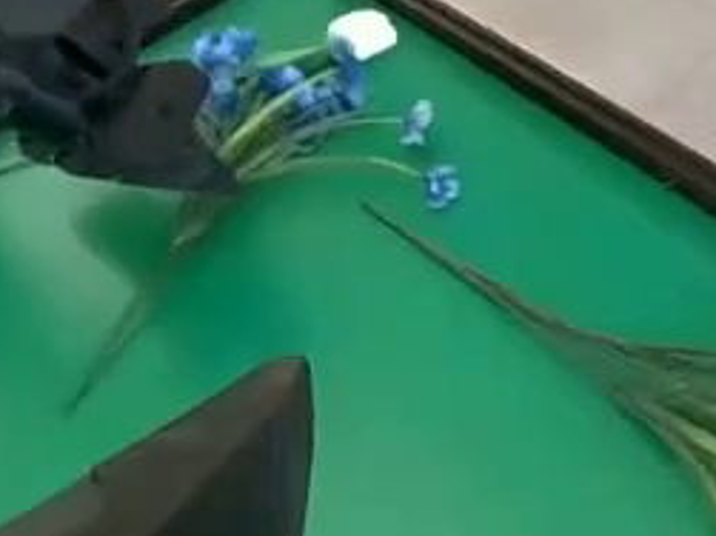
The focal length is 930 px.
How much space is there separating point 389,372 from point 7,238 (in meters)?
0.291

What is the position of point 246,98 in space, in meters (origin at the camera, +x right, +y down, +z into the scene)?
(-0.075, -0.118, 0.647)

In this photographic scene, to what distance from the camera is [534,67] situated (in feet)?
2.042

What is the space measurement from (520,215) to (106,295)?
0.258m

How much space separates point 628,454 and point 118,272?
1.086 ft

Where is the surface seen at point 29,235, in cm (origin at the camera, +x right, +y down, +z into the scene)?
(-21.5, -2.2, 63.4)

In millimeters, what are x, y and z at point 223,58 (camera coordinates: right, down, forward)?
(-91, -145, 646)

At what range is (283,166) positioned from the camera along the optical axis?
0.623m

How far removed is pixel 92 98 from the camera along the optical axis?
0.469 meters

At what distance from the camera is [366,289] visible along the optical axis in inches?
21.53

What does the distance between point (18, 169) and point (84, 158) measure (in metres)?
0.205

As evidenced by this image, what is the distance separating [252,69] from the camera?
0.671 meters

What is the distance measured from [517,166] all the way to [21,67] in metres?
0.295

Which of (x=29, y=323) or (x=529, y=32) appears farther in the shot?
(x=529, y=32)

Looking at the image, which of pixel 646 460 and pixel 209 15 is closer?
pixel 646 460

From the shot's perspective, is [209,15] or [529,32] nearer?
[209,15]

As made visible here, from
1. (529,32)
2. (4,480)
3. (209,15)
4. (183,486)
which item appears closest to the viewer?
(183,486)

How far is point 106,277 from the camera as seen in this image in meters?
0.595

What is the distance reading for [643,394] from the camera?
1.510 feet

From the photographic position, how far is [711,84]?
173.0 cm

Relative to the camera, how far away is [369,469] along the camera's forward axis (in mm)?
474

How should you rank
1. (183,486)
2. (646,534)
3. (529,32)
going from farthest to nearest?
(529,32) → (646,534) → (183,486)
